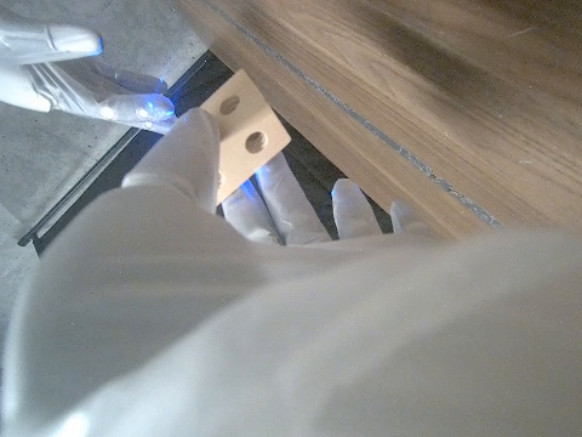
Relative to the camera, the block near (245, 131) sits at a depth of 12.8 cm.
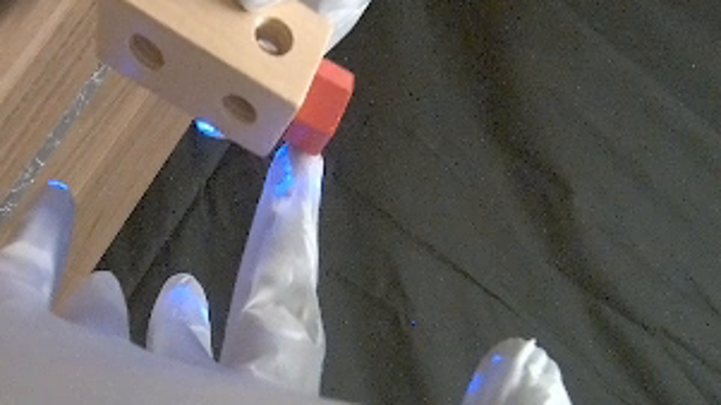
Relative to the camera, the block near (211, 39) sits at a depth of 12.9 cm.
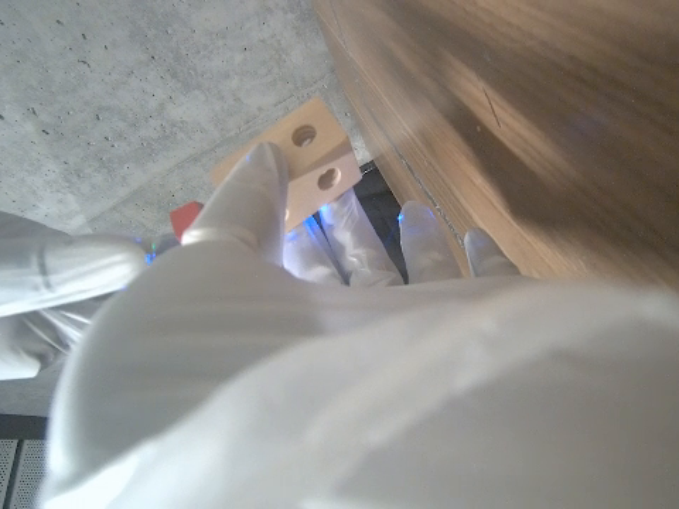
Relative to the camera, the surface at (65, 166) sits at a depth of 73.1 cm.
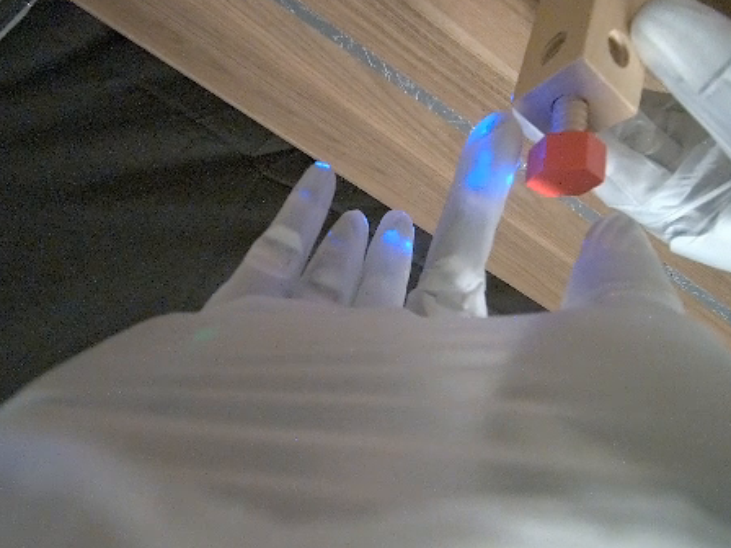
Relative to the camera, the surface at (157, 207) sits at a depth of 53.9 cm.
